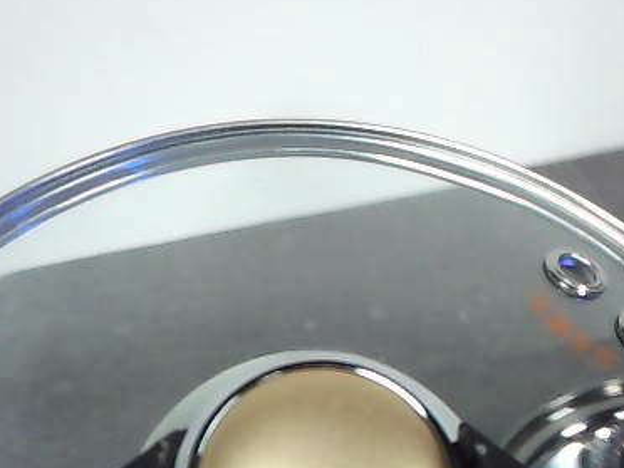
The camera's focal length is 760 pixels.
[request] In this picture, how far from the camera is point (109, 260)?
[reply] About 88.4 centimeters.
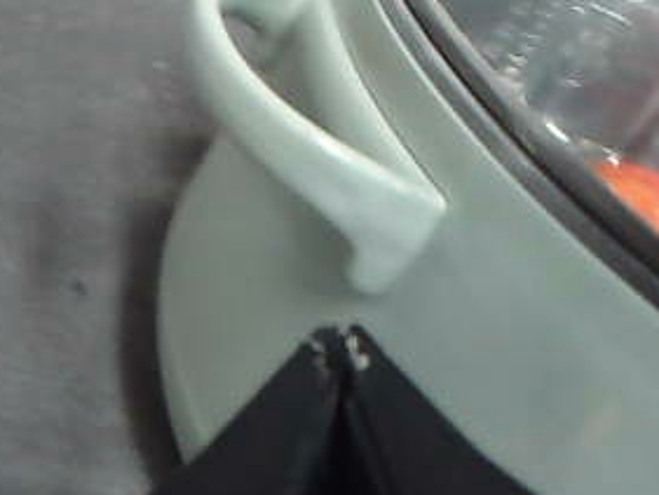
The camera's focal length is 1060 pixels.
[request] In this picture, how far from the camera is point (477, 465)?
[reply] About 9.6 centimeters.
